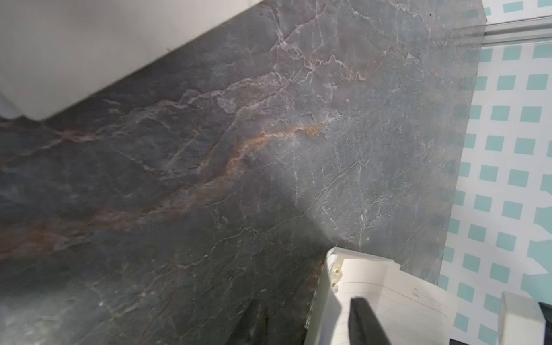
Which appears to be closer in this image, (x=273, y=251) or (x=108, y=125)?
(x=108, y=125)

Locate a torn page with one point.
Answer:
(395, 307)

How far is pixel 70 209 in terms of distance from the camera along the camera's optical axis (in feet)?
0.324

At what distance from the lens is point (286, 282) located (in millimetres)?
185

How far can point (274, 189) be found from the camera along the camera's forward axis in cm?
16.2

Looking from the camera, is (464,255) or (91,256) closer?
(91,256)

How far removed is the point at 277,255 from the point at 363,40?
16.0cm

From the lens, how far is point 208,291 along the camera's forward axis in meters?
0.142

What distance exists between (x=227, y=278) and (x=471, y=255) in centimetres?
59.7

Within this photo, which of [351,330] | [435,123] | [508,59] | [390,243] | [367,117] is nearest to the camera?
[351,330]

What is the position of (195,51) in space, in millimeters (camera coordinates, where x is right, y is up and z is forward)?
(-33, 48, 116)

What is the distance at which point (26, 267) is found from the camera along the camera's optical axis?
94 millimetres

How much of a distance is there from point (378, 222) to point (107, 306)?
9.18 inches

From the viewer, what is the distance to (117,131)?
4.07 inches

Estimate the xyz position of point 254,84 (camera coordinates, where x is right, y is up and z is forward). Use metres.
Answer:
(-0.010, 0.042, 0.139)

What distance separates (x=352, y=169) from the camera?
21.9cm

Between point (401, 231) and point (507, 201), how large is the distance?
1.176 ft

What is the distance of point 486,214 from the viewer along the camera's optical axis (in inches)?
20.51
